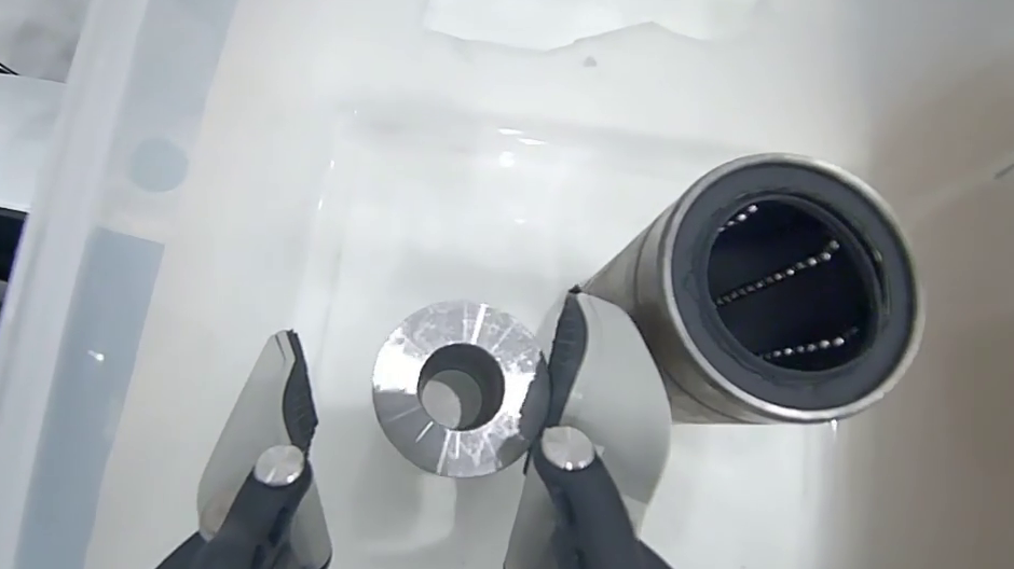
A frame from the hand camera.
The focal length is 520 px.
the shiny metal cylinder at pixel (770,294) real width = 5.3 cm
